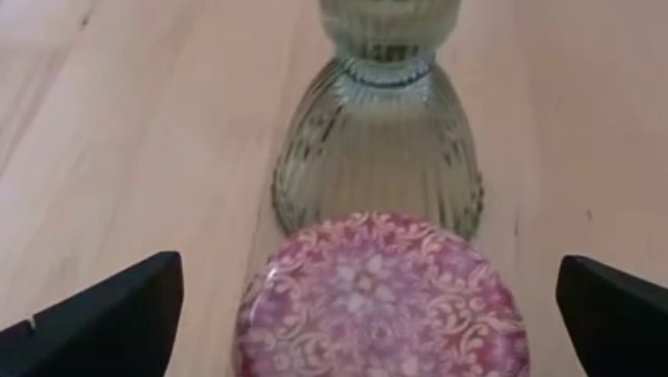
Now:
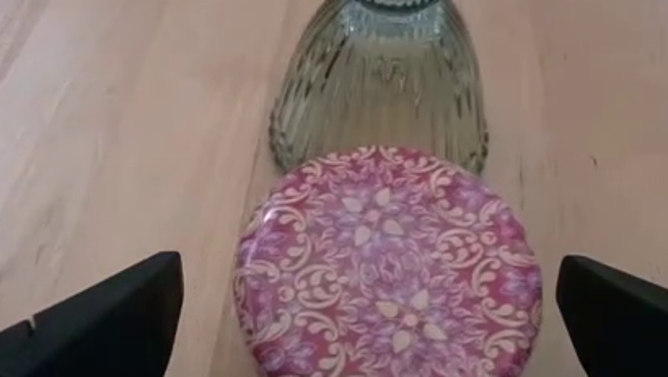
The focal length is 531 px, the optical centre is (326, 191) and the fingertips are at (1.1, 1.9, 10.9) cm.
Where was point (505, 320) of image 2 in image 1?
out of view
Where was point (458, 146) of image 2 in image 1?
[452, 204]
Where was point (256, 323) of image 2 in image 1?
out of view
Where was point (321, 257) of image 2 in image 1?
[316, 325]
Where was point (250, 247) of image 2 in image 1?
[248, 315]
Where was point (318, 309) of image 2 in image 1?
out of view
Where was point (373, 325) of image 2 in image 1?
out of view
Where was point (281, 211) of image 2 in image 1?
[276, 280]
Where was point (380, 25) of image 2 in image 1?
[371, 96]
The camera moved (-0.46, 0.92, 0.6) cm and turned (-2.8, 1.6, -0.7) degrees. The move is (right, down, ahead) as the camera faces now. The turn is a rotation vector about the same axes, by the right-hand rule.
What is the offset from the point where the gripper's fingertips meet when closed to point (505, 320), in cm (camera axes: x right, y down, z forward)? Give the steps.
Match in image 1: out of view, so can't triangulate
Depth ≈ 9.9 cm
Right of the camera = (x − centre x) × depth ÷ focal length = (505 − 326) × 9.9 ÷ 531 = 3.3 cm
Down from the camera = (y − centre y) × depth ÷ focal length = (320 − 191) × 9.9 ÷ 531 = 2.4 cm
From the fingertips = (right, down, depth) − fingertips = (3.3, 2.4, 9.9) − (1.1, 1.9, 10.9) = (2.2, 0.5, -1.0) cm
Would the fingertips close on that exact spot? maybe
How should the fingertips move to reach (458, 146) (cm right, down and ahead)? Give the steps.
Match in image 1: (452, 204)
Lens distortion: small
Without the rotation = (452, 204) rotated by (2.8, -1.6, 0.7) degrees = (436, 179)
Parallax in y = 179 − 146 = 33 px
Pixels from centre = 179 − 191 = -12 px
Depth = (focal length × move down − pixels from centre × move ahead) ÷ parallax = (531 × 0.92 − (-12) × 0.6) ÷ 33 = (488.52 − (-7.2)) ÷ 33 = 495.72 ÷ 33 = 15.0 cm
Right of the camera = (x − centre x) × depth ÷ focal length = (458 − 326) × 15.0 ÷ 531 = 3.7 cm
Down from the camera = (y − centre y) × depth ÷ focal length = (146 − 191) × 15.0 ÷ 531 = -1.3 cm
From the fingertips = (right, down, depth) − fingertips = (3.7, -1.3, 15.0) − (1.1, 1.9, 10.9) = (2.6, -3.2, 4.1) cm
Would the fingertips close on that exact spot? no
